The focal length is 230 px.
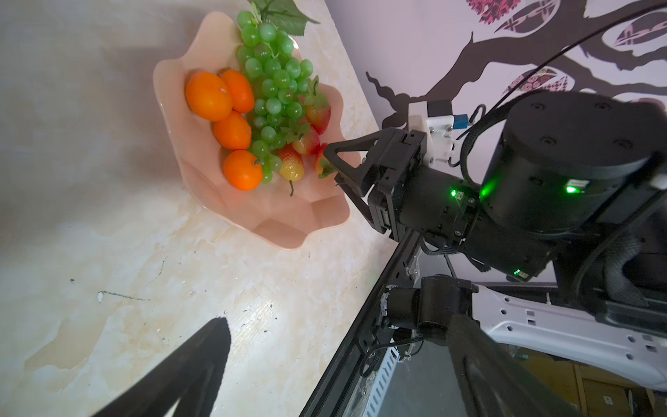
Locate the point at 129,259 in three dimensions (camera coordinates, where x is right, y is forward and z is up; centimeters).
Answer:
(-17.8, 20.1, -4.8)

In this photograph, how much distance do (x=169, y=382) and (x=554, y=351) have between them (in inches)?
15.72

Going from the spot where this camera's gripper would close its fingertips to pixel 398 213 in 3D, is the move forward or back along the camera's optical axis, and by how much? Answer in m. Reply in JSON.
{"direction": "forward", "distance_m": 0.121}

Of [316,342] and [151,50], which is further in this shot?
[316,342]

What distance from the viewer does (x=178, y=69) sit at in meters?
0.208

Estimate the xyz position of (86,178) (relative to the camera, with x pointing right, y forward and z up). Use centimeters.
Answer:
(-20.5, 19.2, 1.7)

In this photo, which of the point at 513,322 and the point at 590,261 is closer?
the point at 590,261

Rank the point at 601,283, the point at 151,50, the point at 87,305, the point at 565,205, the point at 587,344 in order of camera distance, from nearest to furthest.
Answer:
the point at 565,205 < the point at 601,283 < the point at 87,305 < the point at 151,50 < the point at 587,344

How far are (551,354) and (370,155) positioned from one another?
12.80 inches

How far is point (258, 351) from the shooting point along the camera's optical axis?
0.263m

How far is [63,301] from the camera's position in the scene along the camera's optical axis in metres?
0.171

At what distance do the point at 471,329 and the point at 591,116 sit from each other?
12.2 cm

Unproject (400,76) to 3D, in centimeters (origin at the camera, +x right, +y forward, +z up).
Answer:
(15.7, 56.4, 27.9)

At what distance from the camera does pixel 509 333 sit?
29.8 centimetres

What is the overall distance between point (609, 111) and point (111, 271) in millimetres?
346

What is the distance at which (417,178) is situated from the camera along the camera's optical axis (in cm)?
20.8

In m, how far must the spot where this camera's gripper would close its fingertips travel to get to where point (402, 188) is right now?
0.135

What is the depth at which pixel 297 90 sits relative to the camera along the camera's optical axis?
0.951 ft

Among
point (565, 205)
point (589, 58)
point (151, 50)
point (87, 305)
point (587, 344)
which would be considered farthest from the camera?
point (589, 58)

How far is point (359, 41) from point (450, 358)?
0.769 m

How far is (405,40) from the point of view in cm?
52.7

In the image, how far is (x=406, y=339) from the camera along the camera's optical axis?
0.393 m

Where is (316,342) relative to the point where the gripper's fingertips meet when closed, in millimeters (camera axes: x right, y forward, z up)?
(-27, 225, -133)

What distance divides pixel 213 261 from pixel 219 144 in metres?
0.121

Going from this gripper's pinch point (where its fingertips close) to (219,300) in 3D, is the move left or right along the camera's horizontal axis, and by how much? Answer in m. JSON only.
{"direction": "left", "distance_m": 0.122}

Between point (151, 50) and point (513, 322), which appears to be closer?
point (151, 50)

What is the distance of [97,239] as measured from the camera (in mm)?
189
